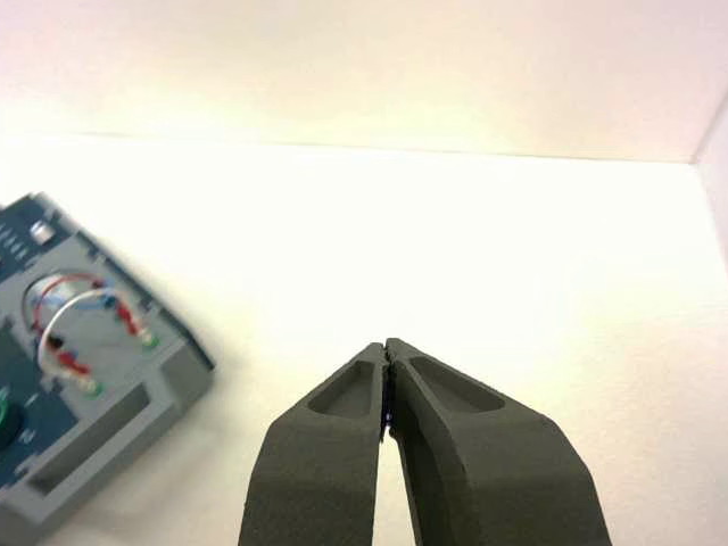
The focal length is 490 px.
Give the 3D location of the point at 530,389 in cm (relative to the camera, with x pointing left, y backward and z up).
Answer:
(-15.6, -45.6, -11.0)

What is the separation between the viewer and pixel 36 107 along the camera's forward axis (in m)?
0.742

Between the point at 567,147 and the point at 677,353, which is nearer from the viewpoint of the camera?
the point at 677,353

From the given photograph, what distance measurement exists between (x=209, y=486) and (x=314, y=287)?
0.227 m

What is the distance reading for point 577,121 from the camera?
59.9 cm

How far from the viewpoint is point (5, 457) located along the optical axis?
365mm

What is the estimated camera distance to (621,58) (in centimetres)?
53.2

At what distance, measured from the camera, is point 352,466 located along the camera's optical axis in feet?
0.236

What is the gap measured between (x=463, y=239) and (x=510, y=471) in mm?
517

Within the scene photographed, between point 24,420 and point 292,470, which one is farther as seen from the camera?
point 24,420

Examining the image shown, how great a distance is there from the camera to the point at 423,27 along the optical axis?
1.782 ft

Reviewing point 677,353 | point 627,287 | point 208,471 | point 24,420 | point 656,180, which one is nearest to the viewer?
point 24,420

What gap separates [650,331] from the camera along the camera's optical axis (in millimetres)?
484

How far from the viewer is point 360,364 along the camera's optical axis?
0.114m

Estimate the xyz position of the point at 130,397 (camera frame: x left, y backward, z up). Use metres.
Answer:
(0.192, -0.394, -0.103)

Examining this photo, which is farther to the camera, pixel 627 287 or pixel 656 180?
pixel 656 180

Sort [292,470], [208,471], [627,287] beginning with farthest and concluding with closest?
[627,287]
[208,471]
[292,470]

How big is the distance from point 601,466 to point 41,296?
533 millimetres

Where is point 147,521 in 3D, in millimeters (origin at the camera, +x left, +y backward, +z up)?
(185, -409, -213)

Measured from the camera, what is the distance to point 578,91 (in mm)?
570

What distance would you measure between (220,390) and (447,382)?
41.8cm

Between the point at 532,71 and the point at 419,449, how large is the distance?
55.8 cm

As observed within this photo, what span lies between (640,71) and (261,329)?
1.669 ft
